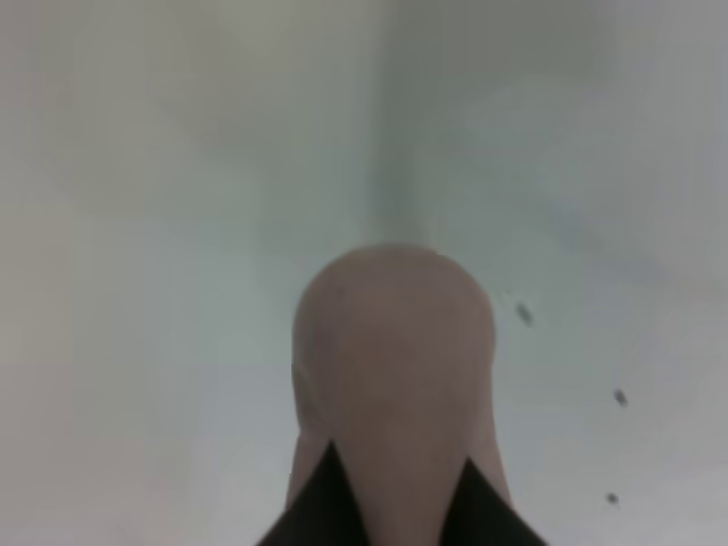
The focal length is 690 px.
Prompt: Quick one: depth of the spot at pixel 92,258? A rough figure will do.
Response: About 22 cm.

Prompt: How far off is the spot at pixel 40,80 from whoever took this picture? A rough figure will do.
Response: About 21 cm.

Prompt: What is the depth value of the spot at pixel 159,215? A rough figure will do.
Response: About 22 cm.

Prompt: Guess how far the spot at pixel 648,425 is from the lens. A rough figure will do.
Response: About 22 cm.

